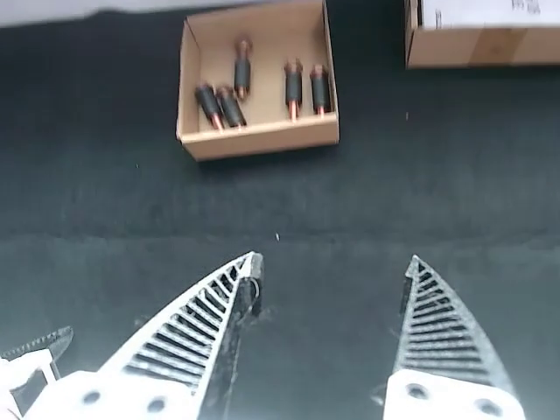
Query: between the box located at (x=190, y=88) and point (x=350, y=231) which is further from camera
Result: box located at (x=190, y=88)
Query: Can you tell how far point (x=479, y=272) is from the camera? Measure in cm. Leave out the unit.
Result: 33.8
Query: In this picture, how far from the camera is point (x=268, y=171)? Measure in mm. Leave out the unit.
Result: 407
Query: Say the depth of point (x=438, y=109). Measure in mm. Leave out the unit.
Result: 404
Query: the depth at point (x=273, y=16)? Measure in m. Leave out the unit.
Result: 0.447
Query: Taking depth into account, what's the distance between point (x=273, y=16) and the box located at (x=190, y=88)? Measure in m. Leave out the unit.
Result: 0.125
